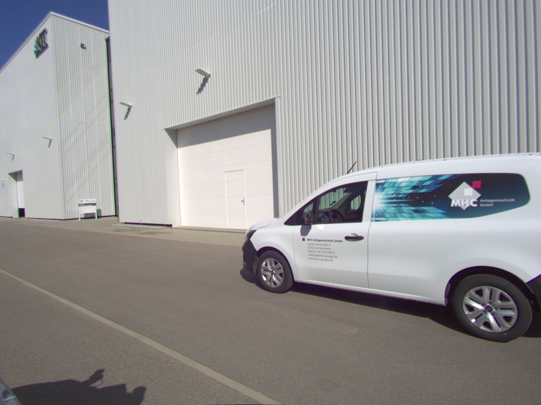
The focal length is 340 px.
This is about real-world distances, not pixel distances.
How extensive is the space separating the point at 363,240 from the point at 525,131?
5.23m

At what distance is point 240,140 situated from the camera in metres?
12.8

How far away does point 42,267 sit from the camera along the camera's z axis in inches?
311

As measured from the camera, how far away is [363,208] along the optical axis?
418cm

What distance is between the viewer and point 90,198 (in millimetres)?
24730

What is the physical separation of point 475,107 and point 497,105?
1.29 feet

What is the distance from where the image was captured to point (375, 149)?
29.5 feet

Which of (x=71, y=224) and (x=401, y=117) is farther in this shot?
(x=71, y=224)

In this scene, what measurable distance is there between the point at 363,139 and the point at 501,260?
6250mm

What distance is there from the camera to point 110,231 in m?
15.4

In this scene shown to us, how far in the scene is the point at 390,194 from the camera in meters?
4.02

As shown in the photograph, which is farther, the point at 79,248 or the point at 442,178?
the point at 79,248

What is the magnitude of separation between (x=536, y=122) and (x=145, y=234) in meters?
12.4

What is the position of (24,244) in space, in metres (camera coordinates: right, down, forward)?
(-9.59, 1.59, 12.57)

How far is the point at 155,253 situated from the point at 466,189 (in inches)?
299

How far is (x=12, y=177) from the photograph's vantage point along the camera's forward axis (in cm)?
3235

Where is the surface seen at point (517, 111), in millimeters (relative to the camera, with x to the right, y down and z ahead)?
(4938, -1785, 7101)

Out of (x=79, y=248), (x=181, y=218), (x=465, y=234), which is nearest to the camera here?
(x=465, y=234)

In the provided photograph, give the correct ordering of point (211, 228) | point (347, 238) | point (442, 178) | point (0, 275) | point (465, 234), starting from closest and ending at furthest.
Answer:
1. point (465, 234)
2. point (442, 178)
3. point (347, 238)
4. point (0, 275)
5. point (211, 228)

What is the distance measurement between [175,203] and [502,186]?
44.7ft

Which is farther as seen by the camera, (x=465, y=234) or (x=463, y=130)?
(x=463, y=130)

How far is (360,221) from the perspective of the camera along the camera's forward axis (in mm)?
4184

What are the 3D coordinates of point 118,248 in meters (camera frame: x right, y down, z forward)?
(-4.75, 1.39, 10.25)
